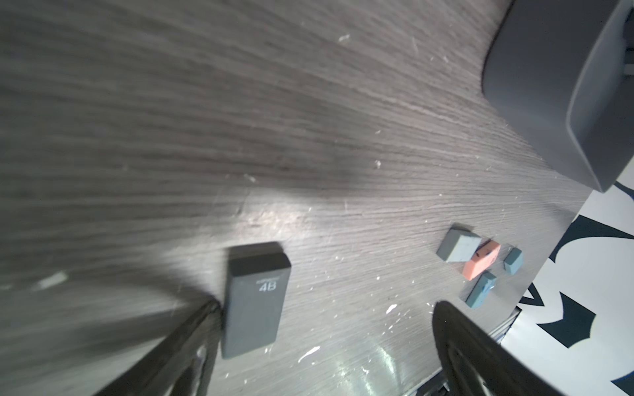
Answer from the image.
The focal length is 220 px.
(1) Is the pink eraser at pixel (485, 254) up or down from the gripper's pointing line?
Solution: The gripper should go down.
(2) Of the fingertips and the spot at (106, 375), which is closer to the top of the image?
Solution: The fingertips are closer to the top edge than the spot at (106, 375).
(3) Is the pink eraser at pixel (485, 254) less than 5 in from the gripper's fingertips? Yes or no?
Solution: No
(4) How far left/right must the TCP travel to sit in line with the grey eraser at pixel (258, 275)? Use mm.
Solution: Roughly 26 mm to the left.
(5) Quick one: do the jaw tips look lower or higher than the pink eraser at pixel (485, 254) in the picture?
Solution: In the picture, the jaw tips appear lower than the pink eraser at pixel (485, 254).
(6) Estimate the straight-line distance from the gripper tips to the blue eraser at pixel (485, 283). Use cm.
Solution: The gap is 27.6 cm.
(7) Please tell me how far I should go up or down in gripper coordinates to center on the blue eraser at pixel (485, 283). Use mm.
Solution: Go 133 mm down.
